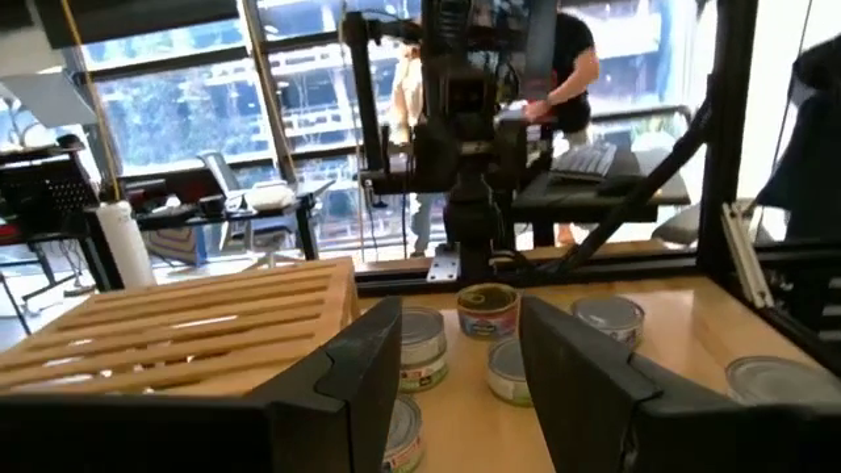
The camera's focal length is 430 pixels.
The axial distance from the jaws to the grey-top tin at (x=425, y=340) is 29.0 cm.
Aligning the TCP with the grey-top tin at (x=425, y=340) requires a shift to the left.
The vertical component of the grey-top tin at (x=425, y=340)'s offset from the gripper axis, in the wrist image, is 19.7 cm down.
